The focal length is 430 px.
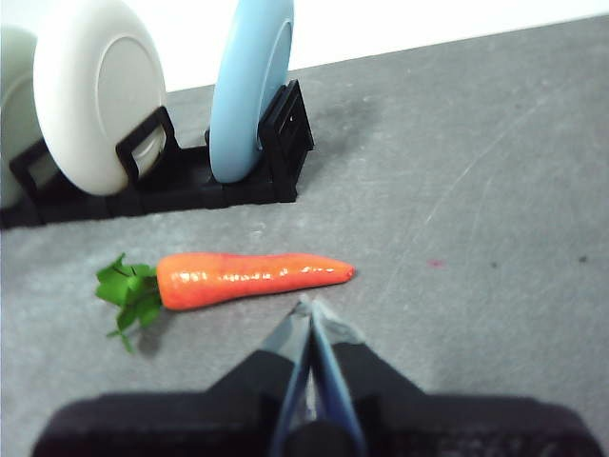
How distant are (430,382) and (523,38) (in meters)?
0.572

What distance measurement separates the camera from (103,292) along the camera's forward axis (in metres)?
0.309

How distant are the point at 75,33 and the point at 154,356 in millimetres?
267

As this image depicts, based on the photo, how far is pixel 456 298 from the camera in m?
0.271

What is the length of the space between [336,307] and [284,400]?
21.2 centimetres

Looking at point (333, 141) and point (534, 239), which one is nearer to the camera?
point (534, 239)

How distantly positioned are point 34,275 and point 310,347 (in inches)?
15.46

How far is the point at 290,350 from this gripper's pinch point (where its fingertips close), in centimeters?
3.8

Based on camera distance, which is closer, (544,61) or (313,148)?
(313,148)

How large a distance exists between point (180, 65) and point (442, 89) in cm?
48.6

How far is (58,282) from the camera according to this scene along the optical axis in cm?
38.7

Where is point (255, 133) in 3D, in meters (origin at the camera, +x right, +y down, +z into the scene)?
(-0.048, -0.080, 0.367)

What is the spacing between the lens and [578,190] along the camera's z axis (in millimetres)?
325

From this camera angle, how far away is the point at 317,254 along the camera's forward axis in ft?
1.111

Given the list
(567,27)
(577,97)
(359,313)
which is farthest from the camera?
(567,27)

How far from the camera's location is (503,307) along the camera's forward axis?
25.8cm

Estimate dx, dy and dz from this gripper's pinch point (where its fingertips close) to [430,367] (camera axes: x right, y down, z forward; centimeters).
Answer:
(6.6, 5.1, 10.4)

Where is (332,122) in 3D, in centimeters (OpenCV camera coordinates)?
(2.6, -13.2, 53.8)

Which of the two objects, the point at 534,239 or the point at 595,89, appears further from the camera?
the point at 595,89

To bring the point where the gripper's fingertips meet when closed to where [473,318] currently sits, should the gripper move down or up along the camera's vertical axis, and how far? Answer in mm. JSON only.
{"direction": "down", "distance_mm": 28}

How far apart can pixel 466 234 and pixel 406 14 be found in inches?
19.66

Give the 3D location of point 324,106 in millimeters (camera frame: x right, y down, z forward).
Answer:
(18, -166, 587)

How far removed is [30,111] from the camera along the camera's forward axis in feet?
1.481

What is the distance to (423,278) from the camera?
29.1 centimetres

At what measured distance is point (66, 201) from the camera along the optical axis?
1.570ft

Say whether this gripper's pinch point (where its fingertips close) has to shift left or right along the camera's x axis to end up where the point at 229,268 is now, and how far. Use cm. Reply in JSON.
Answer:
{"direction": "left", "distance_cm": 5.8}

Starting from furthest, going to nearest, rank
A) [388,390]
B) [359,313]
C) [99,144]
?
[99,144] > [359,313] > [388,390]
